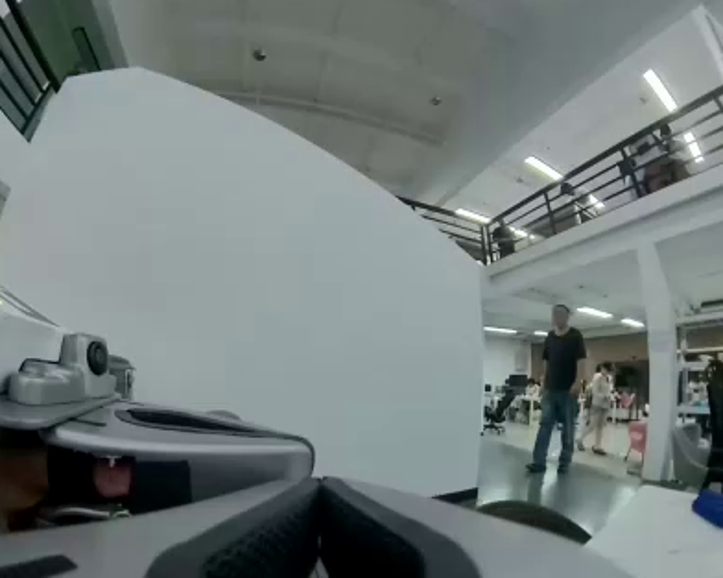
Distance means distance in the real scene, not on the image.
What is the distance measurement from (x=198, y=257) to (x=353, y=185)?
1237 mm

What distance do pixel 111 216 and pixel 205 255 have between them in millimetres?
664

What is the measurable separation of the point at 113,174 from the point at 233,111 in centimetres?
99.2

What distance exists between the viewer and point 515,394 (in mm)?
5951

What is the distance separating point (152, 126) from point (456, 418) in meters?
3.13

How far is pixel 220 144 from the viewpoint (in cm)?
174.7

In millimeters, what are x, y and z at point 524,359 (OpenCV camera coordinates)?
(5076, 1978, 7956)

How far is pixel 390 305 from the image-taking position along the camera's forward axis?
196.7 cm

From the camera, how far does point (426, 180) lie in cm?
676.1

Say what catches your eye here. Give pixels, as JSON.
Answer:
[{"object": "chair", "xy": [535, 519]}]

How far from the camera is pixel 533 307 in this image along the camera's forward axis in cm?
584.2

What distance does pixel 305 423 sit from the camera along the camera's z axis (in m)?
1.52

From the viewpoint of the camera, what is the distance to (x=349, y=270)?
1895 millimetres

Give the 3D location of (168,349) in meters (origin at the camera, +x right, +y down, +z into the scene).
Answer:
(-1.060, 0.307, 1.288)

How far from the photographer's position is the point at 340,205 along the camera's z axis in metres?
2.01

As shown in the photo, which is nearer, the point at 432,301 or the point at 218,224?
the point at 218,224

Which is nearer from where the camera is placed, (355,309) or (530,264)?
(355,309)
